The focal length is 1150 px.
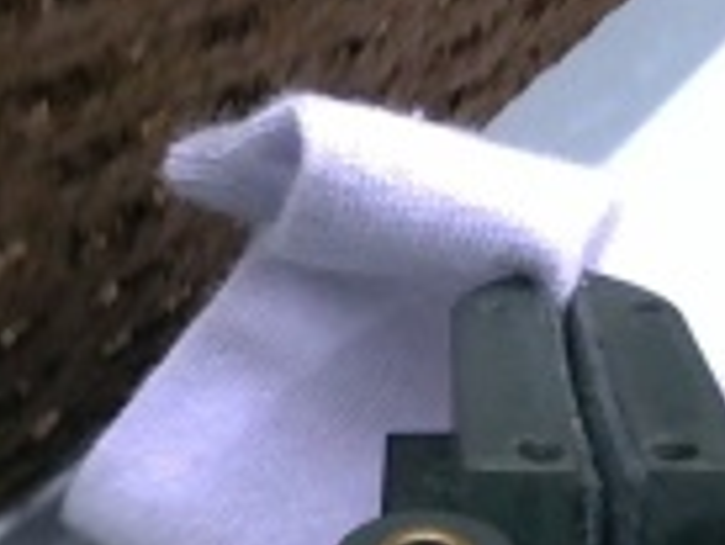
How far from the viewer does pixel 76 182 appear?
0.480 ft

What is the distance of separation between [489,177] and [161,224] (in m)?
0.065

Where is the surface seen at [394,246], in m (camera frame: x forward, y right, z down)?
(0.116, 0.003, -0.003)

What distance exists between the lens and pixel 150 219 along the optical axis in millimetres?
163

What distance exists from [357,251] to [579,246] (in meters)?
0.023

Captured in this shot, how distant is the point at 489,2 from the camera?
0.209 meters

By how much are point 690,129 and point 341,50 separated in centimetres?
9.2

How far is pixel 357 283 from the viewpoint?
0.127m

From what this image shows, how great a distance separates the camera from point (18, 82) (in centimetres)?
13.1

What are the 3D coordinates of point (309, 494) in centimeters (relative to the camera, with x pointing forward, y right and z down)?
(12.0, -0.5, 2.3)

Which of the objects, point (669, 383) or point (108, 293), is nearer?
point (669, 383)

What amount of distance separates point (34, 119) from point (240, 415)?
0.139 ft

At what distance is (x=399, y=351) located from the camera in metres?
0.123

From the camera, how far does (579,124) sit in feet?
0.775

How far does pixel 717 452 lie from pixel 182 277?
0.363ft

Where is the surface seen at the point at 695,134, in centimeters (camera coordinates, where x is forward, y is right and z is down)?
(23.5, 6.9, -2.8)

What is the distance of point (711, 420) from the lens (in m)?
0.083

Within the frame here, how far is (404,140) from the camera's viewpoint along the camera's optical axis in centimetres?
11.5

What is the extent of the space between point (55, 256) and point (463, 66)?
0.092 metres
